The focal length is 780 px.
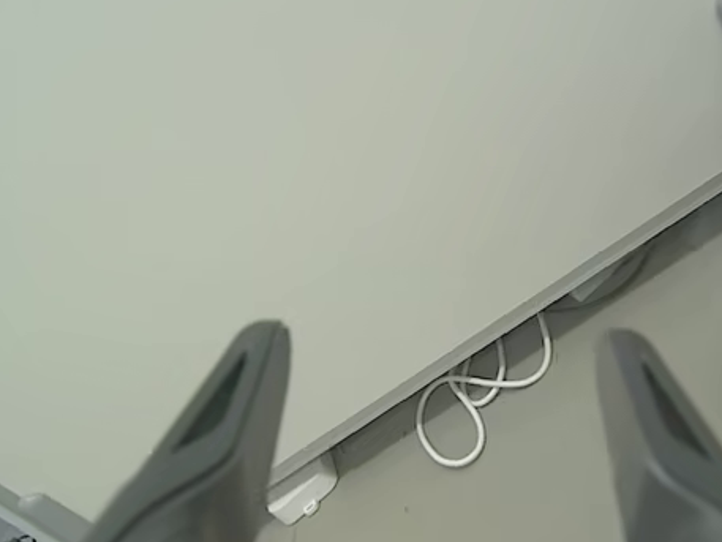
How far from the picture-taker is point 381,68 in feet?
2.29

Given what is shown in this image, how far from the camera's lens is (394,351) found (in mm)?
862

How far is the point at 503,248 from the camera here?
79.4 cm

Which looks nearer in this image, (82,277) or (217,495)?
(217,495)

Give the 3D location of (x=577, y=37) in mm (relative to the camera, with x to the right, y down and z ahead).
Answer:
(193, -210, 683)

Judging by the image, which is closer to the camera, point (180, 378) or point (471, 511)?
point (471, 511)

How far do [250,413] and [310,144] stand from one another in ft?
2.16

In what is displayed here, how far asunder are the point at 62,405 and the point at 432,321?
0.42 meters

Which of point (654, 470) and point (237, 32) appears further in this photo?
point (237, 32)

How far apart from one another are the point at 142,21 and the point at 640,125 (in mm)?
459

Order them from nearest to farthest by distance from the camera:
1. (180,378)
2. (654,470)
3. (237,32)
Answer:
(654,470)
(237,32)
(180,378)

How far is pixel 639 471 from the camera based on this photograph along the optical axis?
3.09 inches

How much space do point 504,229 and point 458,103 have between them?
0.14 m

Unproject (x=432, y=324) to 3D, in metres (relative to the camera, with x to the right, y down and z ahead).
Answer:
(0.077, 0.059, 0.842)

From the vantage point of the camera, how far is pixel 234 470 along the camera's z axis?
0.278ft

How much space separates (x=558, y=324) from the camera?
2.933ft

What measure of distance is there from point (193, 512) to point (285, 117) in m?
0.67

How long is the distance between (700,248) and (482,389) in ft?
0.97

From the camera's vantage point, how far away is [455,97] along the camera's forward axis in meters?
0.71

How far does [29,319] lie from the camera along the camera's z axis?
83.6cm

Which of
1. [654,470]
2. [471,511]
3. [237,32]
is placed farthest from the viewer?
[471,511]

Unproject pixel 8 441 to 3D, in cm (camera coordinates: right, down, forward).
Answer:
(-40.3, 19.7, 92.1)

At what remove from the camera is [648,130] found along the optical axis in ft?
2.39
